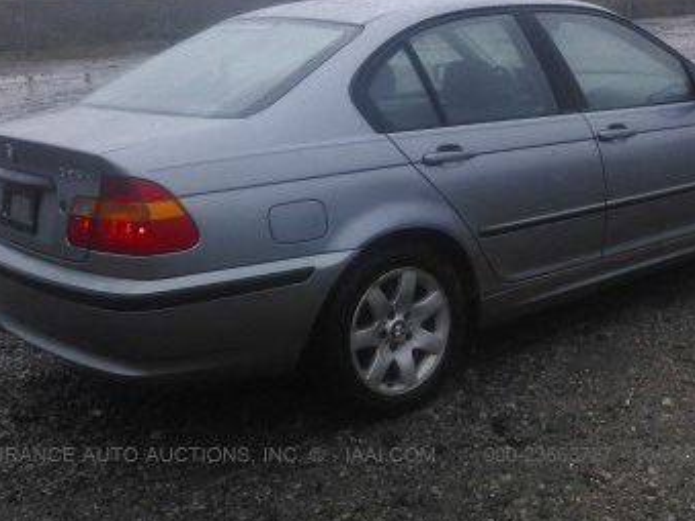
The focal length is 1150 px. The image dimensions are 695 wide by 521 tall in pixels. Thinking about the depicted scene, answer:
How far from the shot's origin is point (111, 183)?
382 cm

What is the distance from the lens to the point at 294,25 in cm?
480

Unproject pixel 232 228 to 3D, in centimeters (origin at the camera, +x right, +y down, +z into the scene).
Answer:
(-37, -11, 384)

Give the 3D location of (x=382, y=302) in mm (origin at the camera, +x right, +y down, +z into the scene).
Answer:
(128, 152, 4202)

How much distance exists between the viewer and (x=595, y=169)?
4820mm

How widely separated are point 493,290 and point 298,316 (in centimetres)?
96

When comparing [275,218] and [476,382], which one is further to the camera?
[476,382]

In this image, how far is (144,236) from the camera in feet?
12.4

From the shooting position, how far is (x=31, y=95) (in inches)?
545

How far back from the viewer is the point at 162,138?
397 centimetres

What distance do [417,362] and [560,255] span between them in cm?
85

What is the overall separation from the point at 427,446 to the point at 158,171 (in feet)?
4.44

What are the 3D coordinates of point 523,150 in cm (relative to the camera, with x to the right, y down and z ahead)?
(71, -44, 461)

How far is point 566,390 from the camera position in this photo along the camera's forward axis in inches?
179

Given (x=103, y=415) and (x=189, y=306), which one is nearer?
(x=189, y=306)

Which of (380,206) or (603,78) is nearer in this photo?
(380,206)

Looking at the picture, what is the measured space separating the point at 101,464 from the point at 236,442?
18.5 inches

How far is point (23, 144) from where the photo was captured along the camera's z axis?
419 centimetres

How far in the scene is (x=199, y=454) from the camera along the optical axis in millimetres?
4202

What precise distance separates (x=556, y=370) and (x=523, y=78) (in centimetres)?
124

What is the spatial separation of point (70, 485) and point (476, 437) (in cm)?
140
